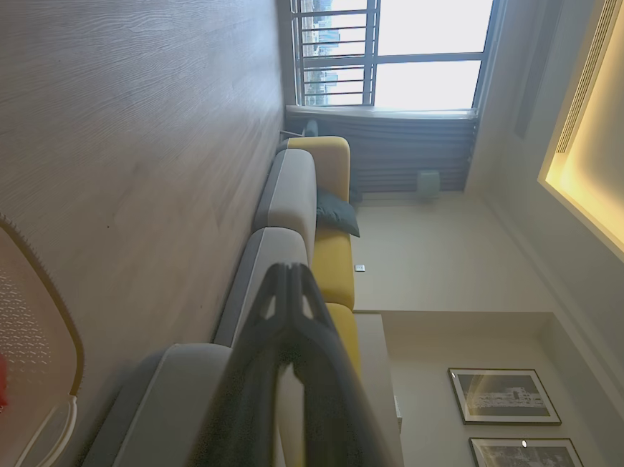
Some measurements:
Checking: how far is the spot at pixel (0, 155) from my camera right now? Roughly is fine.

50 cm

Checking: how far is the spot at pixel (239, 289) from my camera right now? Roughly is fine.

157 cm

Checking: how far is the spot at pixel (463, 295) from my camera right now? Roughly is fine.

292 cm

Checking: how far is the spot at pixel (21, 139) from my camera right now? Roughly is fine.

54 cm

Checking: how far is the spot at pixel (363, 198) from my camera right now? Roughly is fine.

409 cm

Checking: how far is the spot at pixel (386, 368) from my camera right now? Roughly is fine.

229 cm

